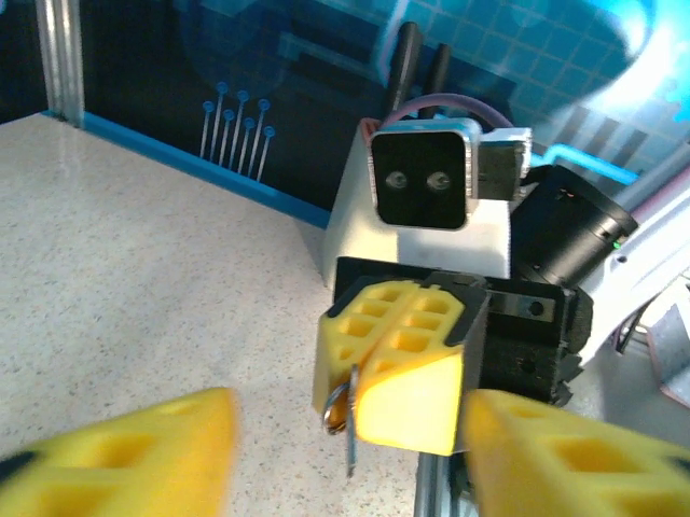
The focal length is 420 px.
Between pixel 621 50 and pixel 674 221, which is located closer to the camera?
pixel 674 221

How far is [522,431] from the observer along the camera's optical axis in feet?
0.230

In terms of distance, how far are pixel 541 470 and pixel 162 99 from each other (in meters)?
0.794

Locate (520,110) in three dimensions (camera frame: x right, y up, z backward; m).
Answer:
(0.249, 0.209, -0.591)

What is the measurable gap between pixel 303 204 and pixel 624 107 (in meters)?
0.497

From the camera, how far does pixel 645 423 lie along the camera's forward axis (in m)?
0.567

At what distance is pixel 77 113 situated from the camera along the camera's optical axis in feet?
2.434

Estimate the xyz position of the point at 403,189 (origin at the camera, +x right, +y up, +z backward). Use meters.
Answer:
(0.024, 0.029, -0.175)

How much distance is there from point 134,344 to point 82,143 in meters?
0.410

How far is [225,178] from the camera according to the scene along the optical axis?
0.734 m

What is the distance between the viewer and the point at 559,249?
225 millimetres

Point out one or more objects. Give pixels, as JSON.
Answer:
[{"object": "thin grey metal key", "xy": [349, 450]}]

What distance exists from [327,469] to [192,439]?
0.352 m

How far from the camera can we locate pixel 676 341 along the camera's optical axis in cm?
65.1

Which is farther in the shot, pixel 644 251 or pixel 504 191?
pixel 644 251

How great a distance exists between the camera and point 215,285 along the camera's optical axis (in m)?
0.514

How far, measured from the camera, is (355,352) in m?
0.126

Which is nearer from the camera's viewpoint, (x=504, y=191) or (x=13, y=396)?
(x=504, y=191)
